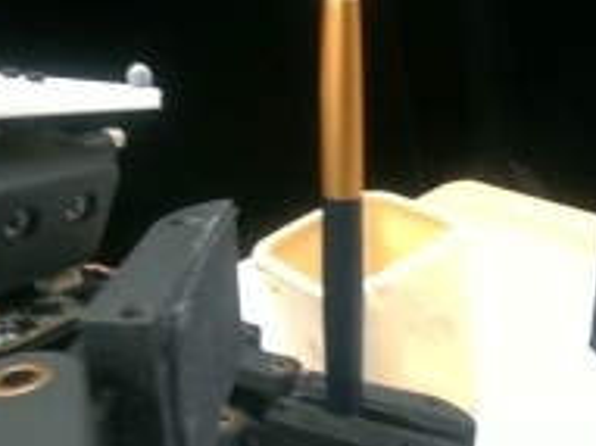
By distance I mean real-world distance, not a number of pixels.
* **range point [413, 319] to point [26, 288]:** 17 cm
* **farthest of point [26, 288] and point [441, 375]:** point [441, 375]
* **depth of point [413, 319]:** 29 cm
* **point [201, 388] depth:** 8 cm
